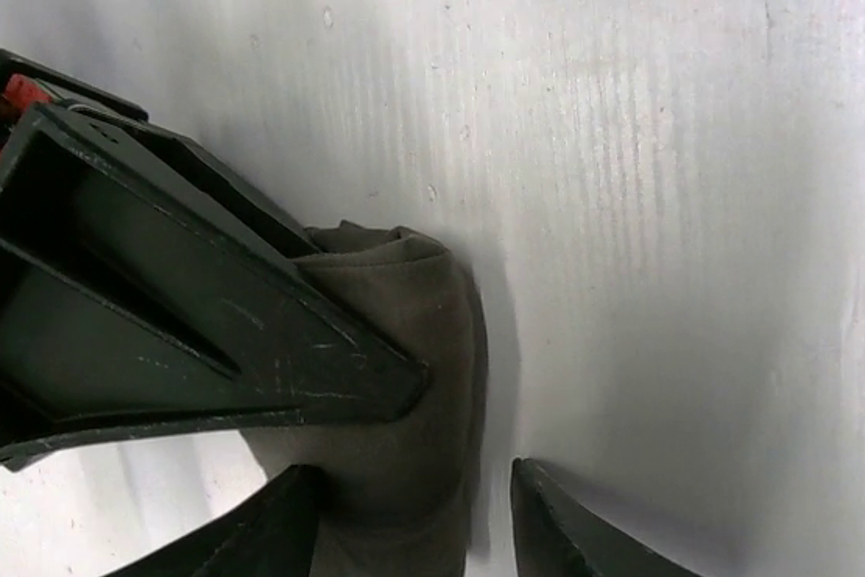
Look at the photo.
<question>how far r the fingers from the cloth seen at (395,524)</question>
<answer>Around 1.7 cm</answer>
